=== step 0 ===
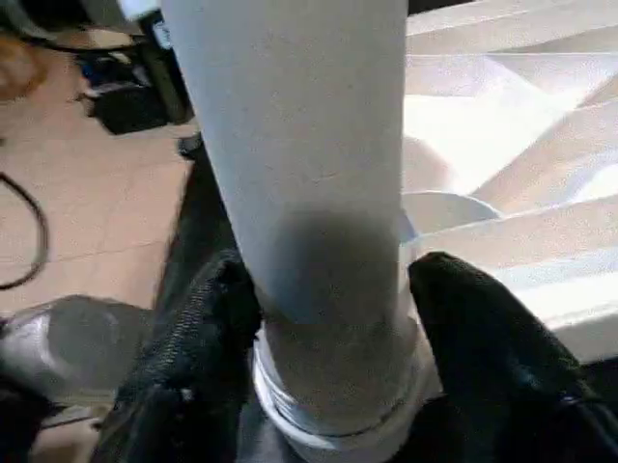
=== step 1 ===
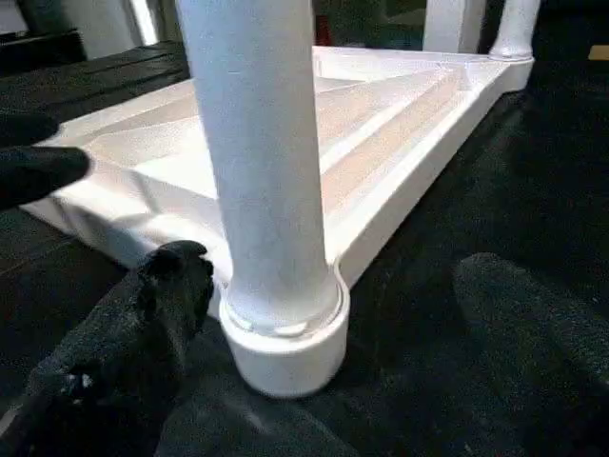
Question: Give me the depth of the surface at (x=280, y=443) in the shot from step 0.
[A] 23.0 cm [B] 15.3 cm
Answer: B

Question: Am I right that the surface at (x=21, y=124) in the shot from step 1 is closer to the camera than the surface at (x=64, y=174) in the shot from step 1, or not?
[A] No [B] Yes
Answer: A

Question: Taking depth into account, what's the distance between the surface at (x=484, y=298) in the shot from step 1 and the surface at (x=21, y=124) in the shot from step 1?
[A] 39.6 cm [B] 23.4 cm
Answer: B

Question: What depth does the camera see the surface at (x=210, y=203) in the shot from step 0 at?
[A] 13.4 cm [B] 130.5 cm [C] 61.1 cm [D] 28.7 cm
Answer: D

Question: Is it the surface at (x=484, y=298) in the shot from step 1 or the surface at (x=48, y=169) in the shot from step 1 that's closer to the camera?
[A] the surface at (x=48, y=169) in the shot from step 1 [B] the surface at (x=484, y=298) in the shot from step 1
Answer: B

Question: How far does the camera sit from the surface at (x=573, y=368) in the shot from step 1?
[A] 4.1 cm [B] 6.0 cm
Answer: B

